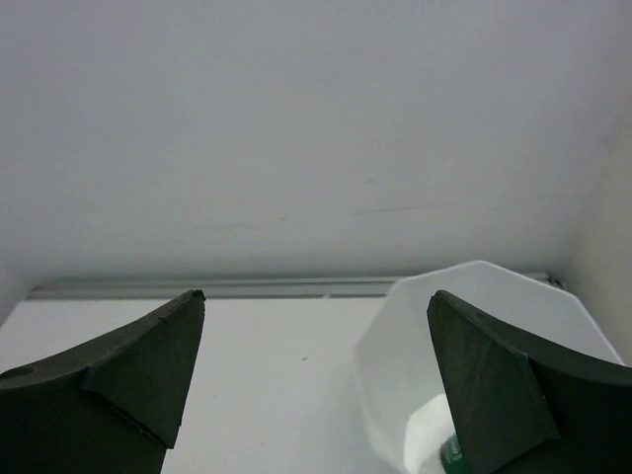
The surface at column 571, row 20 lies at roughly 416 millimetres from the camera.
By my estimate, the surface at column 299, row 220 is 696 millimetres from the camera.
The surface at column 330, row 280 sits 782 millimetres from the camera.
Looking through the camera, the surface at column 97, row 225 is about 776 millimetres away.
Seen from the camera, the surface at column 532, row 457 lies at a depth of 79 millimetres.
The nearer to the camera, of the surface at column 364, row 396 and the surface at column 7, row 347, is the surface at column 364, row 396.
